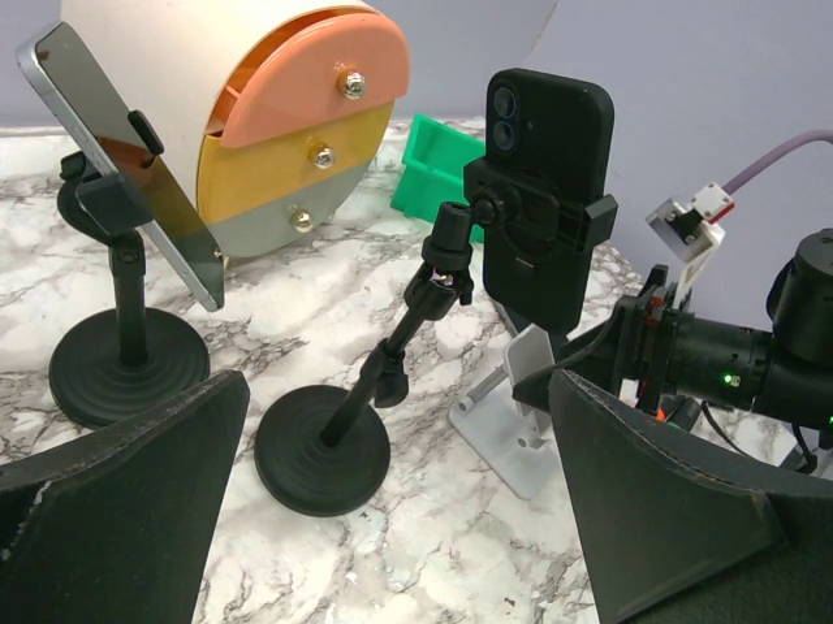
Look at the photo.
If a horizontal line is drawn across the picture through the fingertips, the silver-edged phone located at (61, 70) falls above it.
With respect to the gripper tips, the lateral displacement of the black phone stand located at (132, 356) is 0.212 m to the left.
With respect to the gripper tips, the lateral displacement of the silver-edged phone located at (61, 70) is 0.144 m to the left.
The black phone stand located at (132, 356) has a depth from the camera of 0.383 m.
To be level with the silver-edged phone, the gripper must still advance 0.135 m.
